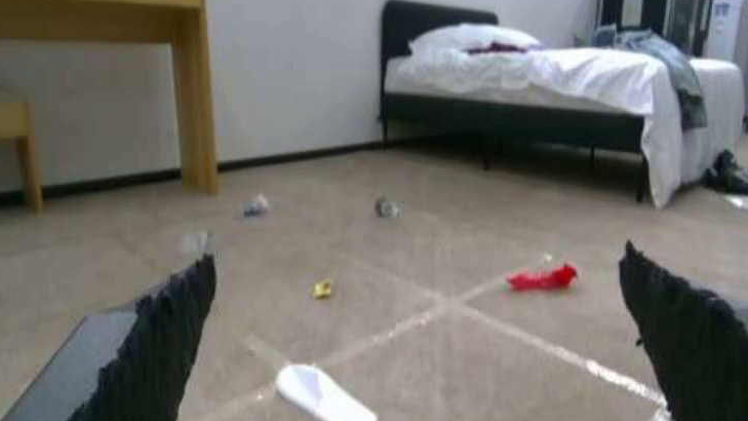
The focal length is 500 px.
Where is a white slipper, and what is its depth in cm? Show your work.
Position in the image: (306, 386)
Edges: (315, 417), (336, 384)
Size in the image = √((336 − 315)² + (417 − 384)²) = 39 px
True size ≈ 8.3 cm
Depth = focal length × true size ÷ size in the image = 500 × 8.3 ÷ 39 = 106.4 cm
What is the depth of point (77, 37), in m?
2.37
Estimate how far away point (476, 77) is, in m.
3.30
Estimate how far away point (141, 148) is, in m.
2.73
